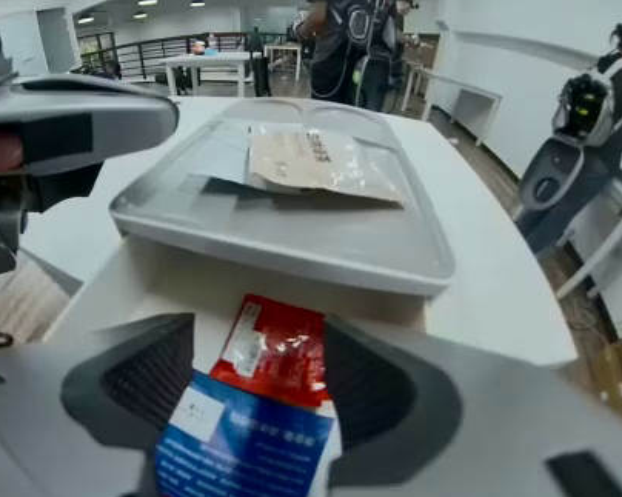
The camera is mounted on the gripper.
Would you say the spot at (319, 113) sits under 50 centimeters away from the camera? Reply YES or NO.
YES

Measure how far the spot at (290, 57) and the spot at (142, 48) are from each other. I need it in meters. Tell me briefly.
Straight-line distance, the spot at (290, 57) to the spot at (142, 48): 3.545 meters.

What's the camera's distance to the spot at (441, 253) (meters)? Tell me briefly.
Relative to the camera, the spot at (441, 253) sits at a depth of 0.119 meters.

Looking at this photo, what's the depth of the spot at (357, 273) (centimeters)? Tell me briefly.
The distance from the camera to the spot at (357, 273) is 10.2 centimeters.

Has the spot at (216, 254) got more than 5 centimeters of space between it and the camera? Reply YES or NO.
YES

